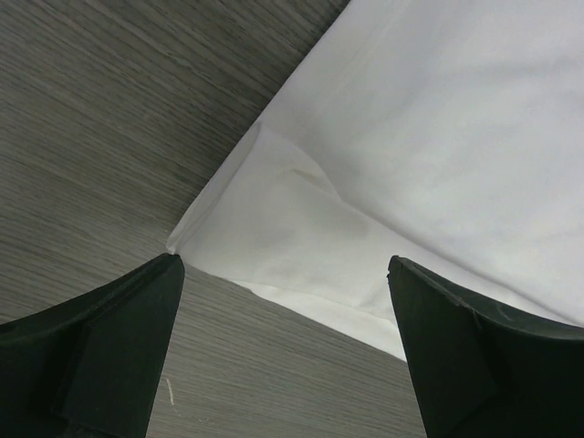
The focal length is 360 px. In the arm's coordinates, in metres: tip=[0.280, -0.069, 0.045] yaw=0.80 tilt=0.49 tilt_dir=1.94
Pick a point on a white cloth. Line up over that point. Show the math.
White cloth: at (422, 139)
Going straight down, the gripper lands at: (271, 232)
Error right in the image ~ 0.075 m
Error up in the image ~ 0.043 m
Image right, in the arm's axes = (cos(yaw), sin(yaw)) = (cos(0.80), sin(0.80)) = (0.697, 0.717)
Image up, in the arm's axes = (-sin(yaw), cos(yaw)) = (-0.717, 0.697)
Move = error right * image right + error up * image up = 0.075 * (0.697, 0.717) + 0.043 * (-0.717, 0.697) = (0.021, 0.084) m
Goal = tip + move = (0.280, -0.069) + (0.021, 0.084) = (0.301, 0.015) m
Distance to move = sqrt(0.021**2 + 0.084**2) = 0.087 m
Lined up to begin with (within 0.02 m)? 0.087 >= 0.02, so no
